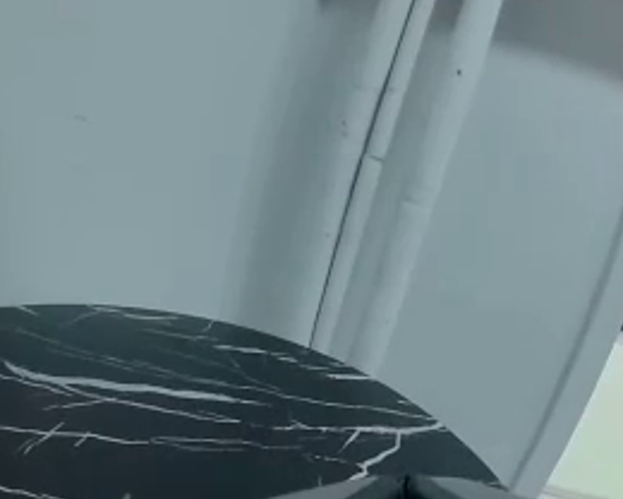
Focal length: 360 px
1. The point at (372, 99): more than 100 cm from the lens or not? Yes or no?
no
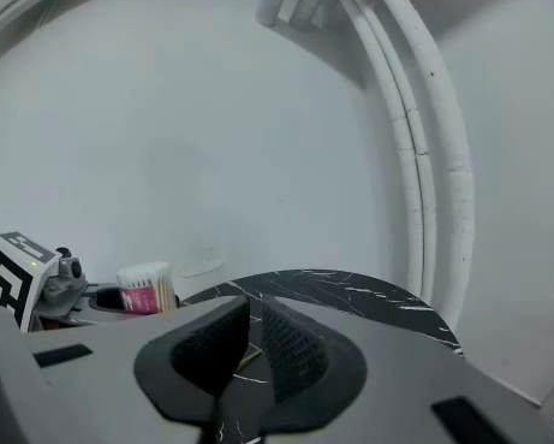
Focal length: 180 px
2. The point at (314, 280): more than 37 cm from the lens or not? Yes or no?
yes
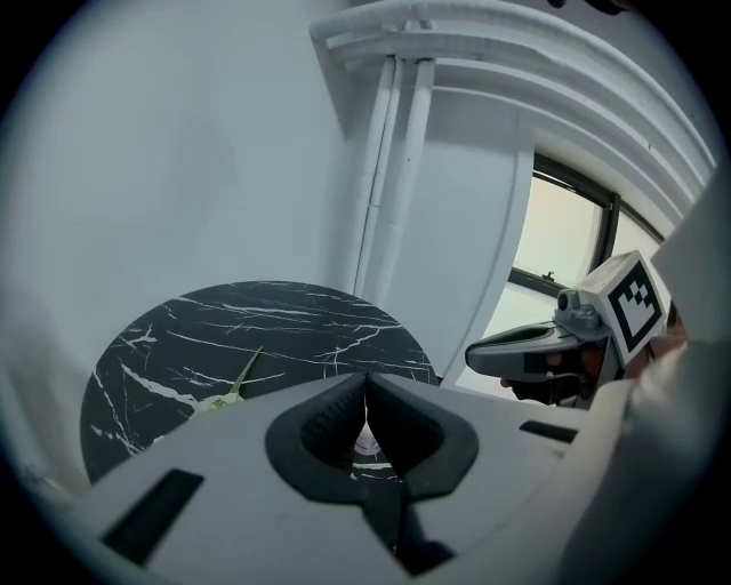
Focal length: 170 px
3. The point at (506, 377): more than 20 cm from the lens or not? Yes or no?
no
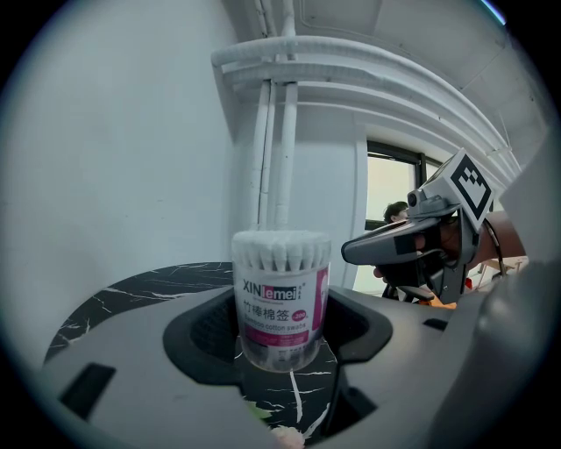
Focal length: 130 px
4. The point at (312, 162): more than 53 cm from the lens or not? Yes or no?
yes
